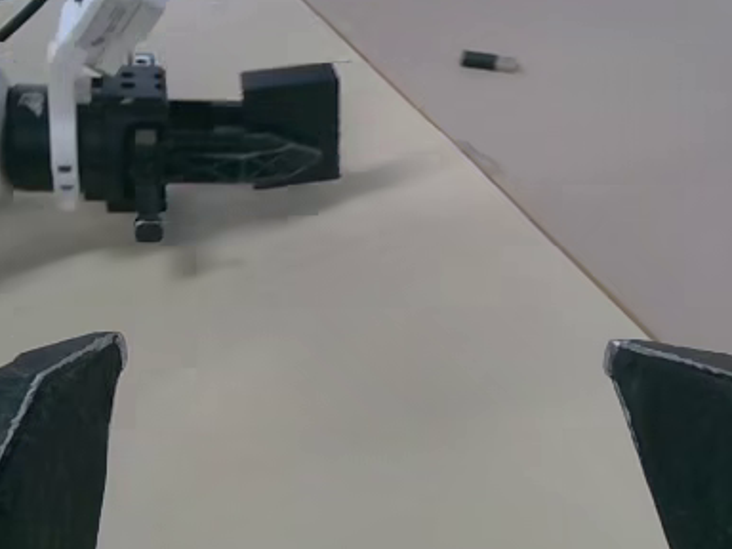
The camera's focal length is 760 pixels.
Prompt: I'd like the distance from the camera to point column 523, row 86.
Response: 46.0 cm

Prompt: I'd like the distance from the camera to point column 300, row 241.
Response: 34.9 cm

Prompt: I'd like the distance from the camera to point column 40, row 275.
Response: 32.4 cm

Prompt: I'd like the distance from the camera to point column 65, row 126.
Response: 30.7 cm

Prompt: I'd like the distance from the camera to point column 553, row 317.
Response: 32.3 cm

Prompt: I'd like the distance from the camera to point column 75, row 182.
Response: 31.6 cm

